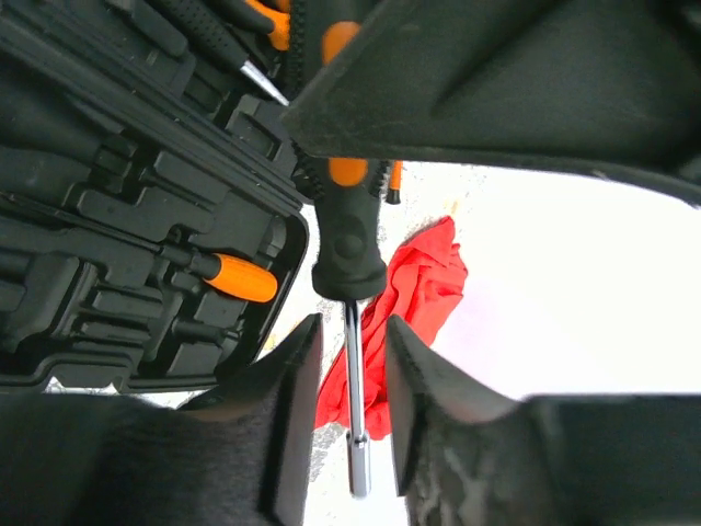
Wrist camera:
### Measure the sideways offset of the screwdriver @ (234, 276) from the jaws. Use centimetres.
It comes to 8.1 cm to the left.

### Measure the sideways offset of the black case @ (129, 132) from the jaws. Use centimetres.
It comes to 11.2 cm to the left.

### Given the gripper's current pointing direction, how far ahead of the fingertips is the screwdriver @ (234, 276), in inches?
Roughly 3.9 in.

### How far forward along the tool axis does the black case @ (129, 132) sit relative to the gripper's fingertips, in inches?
Looks like 4.2 in.

